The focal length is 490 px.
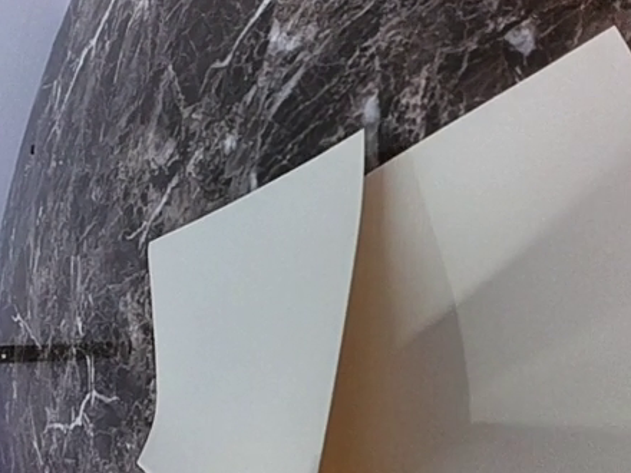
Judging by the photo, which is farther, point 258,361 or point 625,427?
point 258,361

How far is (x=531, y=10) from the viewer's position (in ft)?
0.31

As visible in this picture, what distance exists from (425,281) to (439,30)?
0.06 metres

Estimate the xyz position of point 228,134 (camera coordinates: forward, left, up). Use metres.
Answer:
(0.178, 0.032, 0.038)

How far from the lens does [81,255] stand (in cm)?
29.9

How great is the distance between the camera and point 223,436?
0.17 m

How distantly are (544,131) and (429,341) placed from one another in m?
0.05

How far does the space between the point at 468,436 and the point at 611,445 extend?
3.3 cm

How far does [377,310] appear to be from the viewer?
12.1cm

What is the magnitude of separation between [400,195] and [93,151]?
0.24 metres

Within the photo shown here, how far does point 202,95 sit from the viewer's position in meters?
0.20

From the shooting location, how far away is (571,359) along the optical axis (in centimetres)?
8.5

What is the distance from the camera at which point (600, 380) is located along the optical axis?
80 millimetres

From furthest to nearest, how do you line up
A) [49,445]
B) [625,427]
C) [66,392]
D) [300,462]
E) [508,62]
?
[49,445], [66,392], [300,462], [508,62], [625,427]

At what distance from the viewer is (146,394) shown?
0.716 feet

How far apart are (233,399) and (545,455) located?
0.361 ft

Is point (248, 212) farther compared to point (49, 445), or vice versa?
point (49, 445)

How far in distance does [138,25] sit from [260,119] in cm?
15.3

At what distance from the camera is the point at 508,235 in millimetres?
98

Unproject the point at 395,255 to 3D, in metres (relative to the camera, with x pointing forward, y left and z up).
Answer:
(0.119, -0.019, -0.005)

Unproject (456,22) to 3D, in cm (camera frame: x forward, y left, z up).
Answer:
(11.0, -3.5, 5.3)

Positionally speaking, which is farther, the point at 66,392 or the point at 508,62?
the point at 66,392

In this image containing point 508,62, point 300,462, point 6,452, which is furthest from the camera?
point 6,452
